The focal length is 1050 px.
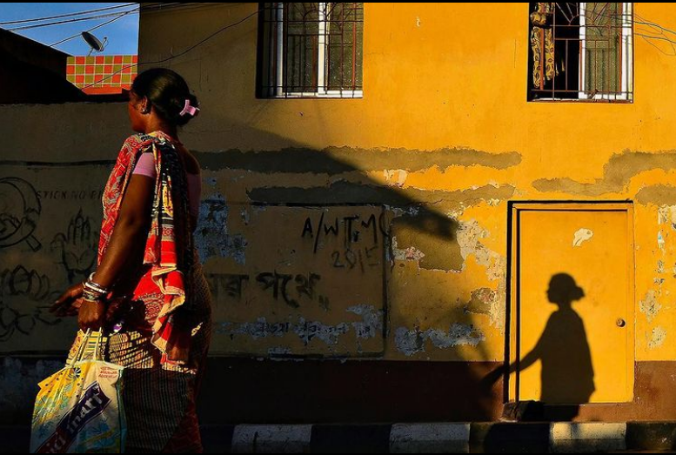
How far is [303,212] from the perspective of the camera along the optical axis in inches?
361

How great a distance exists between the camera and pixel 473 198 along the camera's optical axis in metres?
9.09

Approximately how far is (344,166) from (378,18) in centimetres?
133

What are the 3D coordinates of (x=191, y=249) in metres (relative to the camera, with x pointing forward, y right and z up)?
(3.76, -0.52, -0.08)

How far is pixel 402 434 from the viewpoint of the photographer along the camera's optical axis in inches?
311

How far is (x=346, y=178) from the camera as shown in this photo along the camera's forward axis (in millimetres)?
9172

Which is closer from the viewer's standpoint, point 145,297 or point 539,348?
point 145,297

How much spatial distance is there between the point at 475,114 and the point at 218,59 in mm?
2318

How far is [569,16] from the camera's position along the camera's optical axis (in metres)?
9.36

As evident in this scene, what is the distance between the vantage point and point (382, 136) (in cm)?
916

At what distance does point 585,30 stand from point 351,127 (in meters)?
2.27

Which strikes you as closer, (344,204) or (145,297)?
(145,297)

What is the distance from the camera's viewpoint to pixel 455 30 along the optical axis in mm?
9156

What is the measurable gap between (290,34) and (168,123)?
5.76 m

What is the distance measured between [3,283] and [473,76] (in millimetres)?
4539

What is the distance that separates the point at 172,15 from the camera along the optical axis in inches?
368

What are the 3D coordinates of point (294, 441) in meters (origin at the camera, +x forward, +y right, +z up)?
(7.91, -0.33, -1.61)

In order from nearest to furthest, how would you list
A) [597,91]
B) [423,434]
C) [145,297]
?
1. [145,297]
2. [423,434]
3. [597,91]

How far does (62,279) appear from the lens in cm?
929

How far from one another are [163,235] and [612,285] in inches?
246

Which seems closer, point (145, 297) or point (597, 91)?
point (145, 297)

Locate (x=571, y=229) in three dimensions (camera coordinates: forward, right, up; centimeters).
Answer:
(912, 203, -2)

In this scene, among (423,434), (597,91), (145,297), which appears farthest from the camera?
(597,91)
